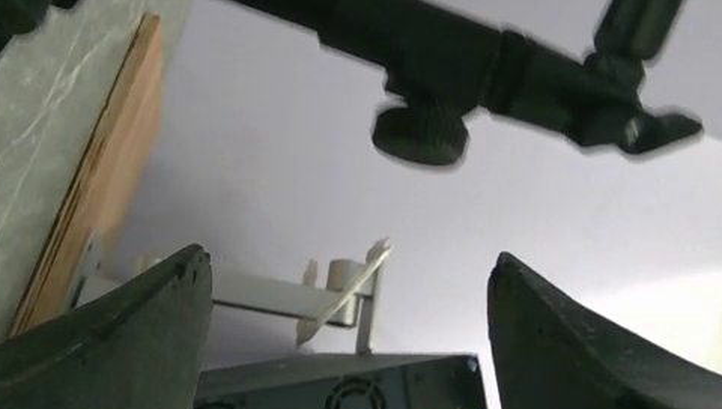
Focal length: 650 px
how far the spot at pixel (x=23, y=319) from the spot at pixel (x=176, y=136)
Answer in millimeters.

Approximately 391 millimeters.

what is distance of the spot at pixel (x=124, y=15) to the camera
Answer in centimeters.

Somewhere near 46.6 centimeters.

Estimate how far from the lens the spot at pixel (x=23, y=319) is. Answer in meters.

The spot at pixel (x=23, y=319) sits about 0.442 meters away.

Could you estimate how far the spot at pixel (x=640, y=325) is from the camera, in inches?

The camera is 37.1 inches from the spot at pixel (x=640, y=325).

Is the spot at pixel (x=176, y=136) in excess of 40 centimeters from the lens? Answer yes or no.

Yes.

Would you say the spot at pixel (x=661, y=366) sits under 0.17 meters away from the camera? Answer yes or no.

Yes.

